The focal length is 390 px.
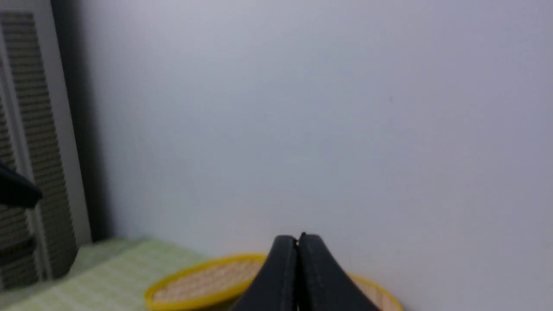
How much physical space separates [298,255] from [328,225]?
2.236ft

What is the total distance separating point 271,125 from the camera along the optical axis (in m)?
0.770

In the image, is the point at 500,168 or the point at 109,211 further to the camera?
the point at 109,211

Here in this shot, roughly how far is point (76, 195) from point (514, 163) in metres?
1.022

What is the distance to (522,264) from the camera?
592mm

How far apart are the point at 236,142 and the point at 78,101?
55.8 cm

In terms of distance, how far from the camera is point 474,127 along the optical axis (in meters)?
0.570

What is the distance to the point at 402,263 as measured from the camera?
704 mm

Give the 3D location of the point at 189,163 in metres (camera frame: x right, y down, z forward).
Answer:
(-0.227, 0.002, 0.937)

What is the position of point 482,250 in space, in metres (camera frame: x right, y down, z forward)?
(0.310, 0.138, 0.619)

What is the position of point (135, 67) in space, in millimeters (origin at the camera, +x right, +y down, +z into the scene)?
(-355, -226, 934)

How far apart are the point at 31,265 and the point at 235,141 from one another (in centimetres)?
60.1

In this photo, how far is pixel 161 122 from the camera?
3.098 feet

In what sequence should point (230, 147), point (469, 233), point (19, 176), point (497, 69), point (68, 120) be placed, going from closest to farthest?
point (19, 176), point (497, 69), point (469, 233), point (230, 147), point (68, 120)

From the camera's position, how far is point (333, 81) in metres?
0.667

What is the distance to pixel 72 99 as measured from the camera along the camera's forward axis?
1117mm

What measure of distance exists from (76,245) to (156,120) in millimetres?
434

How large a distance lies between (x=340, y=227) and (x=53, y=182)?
0.733m

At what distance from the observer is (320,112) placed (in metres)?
0.701

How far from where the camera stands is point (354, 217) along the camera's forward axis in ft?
2.392

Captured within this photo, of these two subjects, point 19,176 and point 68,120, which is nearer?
point 19,176

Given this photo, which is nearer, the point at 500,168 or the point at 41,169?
the point at 500,168

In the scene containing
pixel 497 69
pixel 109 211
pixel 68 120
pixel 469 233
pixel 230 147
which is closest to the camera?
pixel 497 69
